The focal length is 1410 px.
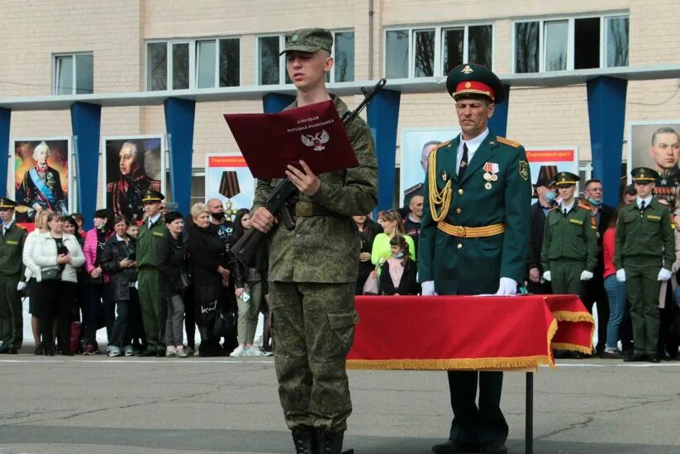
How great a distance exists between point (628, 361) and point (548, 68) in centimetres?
1386

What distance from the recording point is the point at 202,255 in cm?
1695

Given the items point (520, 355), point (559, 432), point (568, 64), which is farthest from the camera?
point (568, 64)

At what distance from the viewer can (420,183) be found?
1794cm

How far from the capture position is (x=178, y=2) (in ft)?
102

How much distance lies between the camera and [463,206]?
7.78 metres

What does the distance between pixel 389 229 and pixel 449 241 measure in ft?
28.9

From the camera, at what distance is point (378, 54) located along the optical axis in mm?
29294

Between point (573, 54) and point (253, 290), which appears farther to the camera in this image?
point (573, 54)

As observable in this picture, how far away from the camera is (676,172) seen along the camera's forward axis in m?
16.5

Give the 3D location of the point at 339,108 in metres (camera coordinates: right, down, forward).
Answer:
(0.00, -0.58, 6.92)

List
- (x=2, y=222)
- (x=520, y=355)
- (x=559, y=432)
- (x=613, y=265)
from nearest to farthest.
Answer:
1. (x=520, y=355)
2. (x=559, y=432)
3. (x=613, y=265)
4. (x=2, y=222)

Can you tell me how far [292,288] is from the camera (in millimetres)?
6894

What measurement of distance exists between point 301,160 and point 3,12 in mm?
27244

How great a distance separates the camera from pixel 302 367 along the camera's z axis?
690 cm

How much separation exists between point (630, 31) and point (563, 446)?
776 inches

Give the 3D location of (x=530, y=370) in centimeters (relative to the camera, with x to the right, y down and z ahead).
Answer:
(98, 74, 722)

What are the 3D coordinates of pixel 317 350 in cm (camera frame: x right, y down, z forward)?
(-11, 59, 678)

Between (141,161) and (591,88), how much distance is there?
708 cm

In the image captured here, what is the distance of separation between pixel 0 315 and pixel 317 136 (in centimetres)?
1286

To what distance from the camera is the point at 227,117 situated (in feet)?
21.4

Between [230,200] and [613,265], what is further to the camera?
[230,200]

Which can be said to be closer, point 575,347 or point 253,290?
point 575,347
